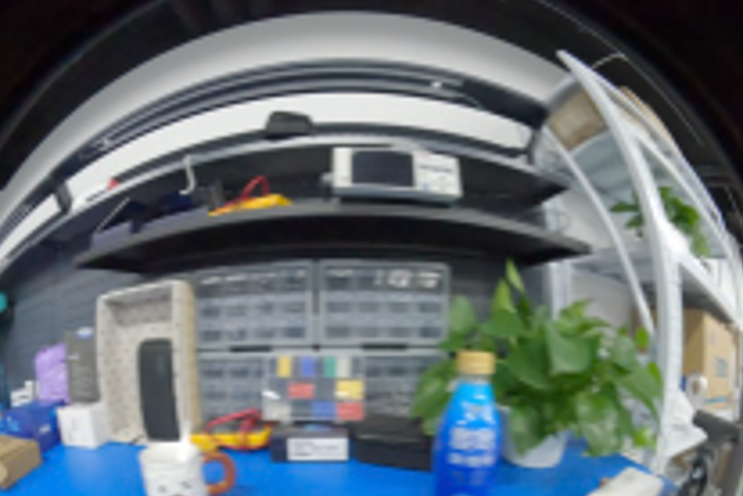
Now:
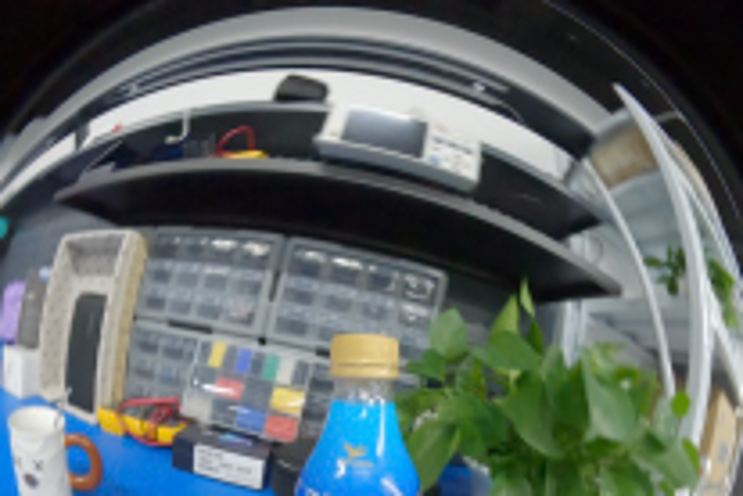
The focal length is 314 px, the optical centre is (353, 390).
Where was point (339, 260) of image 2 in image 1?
[363, 272]
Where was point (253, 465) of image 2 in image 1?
[338, 443]
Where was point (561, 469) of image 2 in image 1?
[556, 397]
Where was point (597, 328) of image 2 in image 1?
[582, 277]
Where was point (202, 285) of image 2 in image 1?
[252, 313]
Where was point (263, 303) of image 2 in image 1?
[310, 318]
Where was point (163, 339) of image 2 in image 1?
[228, 364]
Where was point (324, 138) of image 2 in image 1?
[337, 183]
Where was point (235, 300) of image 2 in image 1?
[285, 320]
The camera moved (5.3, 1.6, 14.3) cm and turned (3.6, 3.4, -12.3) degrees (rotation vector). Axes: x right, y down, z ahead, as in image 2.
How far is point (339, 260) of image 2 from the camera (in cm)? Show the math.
Match in image 1: (363, 272)
Lens distortion: too large to triangulate
Estimated depth ≈ 49.0 cm
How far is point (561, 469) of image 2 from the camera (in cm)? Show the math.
Match in image 1: (556, 397)
Lens distortion: too large to triangulate
Estimated depth ≈ 23.2 cm
